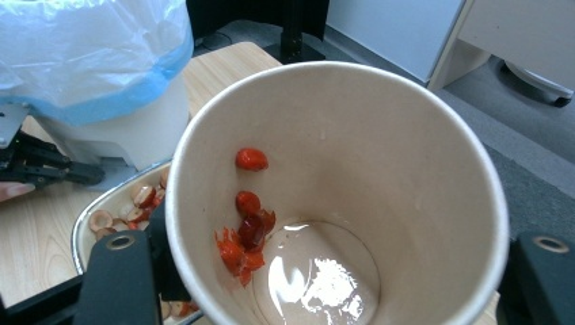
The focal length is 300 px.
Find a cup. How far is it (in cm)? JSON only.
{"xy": [353, 197], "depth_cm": 14.6}
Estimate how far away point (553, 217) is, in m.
1.093
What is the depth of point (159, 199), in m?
0.253
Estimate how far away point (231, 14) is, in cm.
174.8
